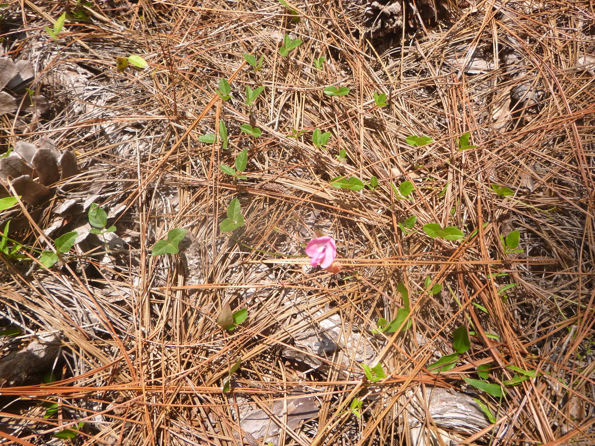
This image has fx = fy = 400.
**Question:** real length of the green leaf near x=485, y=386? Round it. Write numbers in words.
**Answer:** one inch

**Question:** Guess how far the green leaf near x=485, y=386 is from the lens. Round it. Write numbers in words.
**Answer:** ten inches

